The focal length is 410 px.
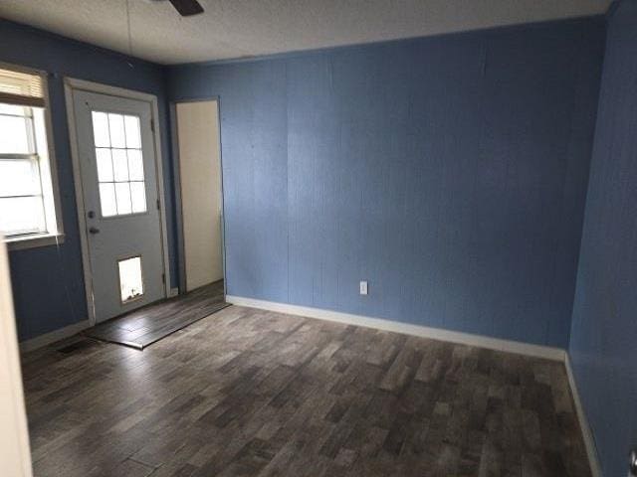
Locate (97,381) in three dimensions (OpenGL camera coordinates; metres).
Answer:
(-1.56, -1.01, -2.88)

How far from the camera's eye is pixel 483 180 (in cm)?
322

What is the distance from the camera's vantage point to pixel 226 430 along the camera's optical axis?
2.36 meters

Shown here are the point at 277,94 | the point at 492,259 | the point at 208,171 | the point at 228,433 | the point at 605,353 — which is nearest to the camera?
the point at 605,353

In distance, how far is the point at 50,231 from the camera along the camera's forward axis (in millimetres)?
3445

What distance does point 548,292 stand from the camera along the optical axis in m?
3.15

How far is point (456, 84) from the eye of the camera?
320 cm

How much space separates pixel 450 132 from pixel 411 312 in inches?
61.9

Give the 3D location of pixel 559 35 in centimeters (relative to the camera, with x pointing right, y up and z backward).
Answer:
(169, 143, -287)

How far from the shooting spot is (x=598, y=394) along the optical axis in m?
2.07

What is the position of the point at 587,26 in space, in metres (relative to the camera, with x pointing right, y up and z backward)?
(1.84, 1.45, -2.80)

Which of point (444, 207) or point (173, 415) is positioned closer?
point (173, 415)

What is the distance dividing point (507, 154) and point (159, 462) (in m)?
3.05

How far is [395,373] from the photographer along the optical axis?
119 inches

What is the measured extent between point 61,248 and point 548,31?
4.17 meters

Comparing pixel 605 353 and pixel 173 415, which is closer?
pixel 605 353

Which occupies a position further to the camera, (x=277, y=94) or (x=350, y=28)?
(x=277, y=94)

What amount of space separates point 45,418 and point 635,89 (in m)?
3.60

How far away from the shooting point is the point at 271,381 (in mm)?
2900

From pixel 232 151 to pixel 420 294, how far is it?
233 centimetres

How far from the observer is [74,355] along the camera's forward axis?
128 inches

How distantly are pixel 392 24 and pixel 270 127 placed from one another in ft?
4.91

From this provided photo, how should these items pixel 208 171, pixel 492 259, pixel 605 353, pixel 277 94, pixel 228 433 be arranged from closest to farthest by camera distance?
pixel 605 353
pixel 228 433
pixel 492 259
pixel 277 94
pixel 208 171
